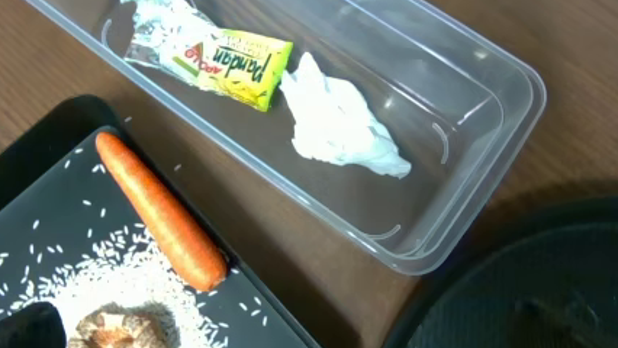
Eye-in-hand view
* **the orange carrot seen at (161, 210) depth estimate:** 31.8 centimetres
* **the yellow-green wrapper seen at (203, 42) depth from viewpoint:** 34.7 centimetres
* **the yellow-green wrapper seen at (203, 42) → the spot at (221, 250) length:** 15.4 centimetres
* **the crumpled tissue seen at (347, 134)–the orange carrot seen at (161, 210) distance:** 13.6 centimetres
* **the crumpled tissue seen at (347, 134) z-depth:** 31.8 centimetres
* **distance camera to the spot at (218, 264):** 30.9 centimetres
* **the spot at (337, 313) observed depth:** 32.5 centimetres
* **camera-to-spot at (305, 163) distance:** 34.7 centimetres
